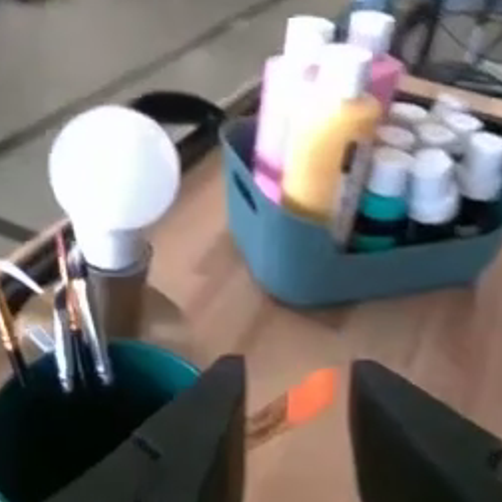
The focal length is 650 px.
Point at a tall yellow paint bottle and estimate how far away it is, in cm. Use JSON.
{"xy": [341, 112], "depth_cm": 36.0}
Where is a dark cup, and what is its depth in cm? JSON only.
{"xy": [48, 433], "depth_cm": 23.7}
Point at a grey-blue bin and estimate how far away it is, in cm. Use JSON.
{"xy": [305, 271], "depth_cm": 40.5}
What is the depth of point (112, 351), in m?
0.24
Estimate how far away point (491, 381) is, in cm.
40.1
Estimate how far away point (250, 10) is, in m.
4.00
